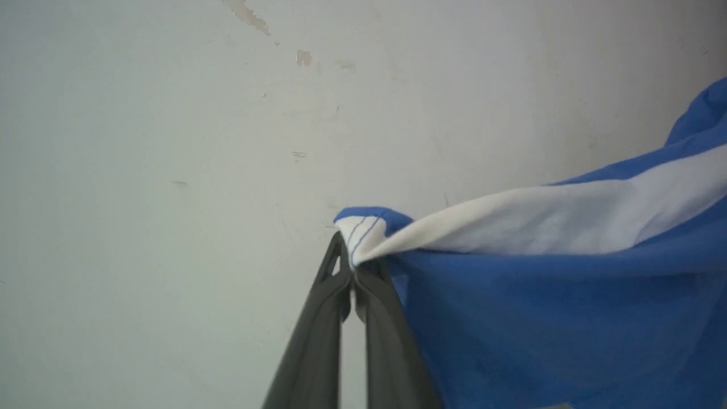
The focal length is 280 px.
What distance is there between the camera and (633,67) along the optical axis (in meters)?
0.40

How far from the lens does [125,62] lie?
0.23 m

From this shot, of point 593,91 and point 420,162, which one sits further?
point 593,91

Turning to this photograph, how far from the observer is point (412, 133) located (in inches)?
12.63

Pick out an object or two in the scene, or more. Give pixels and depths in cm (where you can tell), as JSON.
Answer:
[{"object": "pale scuffed wall", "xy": [170, 142], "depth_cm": 25.2}, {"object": "garment", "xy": [539, 272]}]

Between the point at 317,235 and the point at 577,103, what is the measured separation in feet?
1.31

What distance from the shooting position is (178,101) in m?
0.25

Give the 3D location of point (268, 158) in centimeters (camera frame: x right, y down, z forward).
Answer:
(-9.4, -3.8, 28.2)

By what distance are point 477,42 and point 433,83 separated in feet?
0.24

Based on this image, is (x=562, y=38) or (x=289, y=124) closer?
(x=289, y=124)

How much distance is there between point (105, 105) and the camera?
0.23 metres

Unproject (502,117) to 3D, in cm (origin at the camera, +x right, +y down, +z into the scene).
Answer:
(17.9, -10.1, 35.1)

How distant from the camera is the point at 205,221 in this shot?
27.7 cm

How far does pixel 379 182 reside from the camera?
12.69 inches

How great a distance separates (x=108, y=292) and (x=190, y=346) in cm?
10.0

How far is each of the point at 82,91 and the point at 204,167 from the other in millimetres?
113

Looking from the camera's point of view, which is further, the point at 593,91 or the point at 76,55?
the point at 593,91

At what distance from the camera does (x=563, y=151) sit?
0.39 meters
